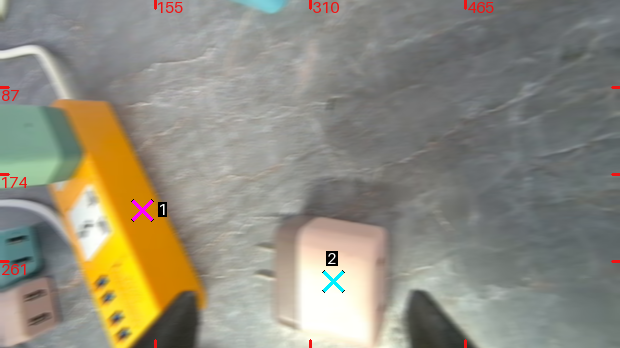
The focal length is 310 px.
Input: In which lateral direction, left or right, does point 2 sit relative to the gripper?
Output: right
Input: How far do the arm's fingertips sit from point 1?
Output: 13.8cm
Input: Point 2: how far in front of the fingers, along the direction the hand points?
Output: 2.2cm
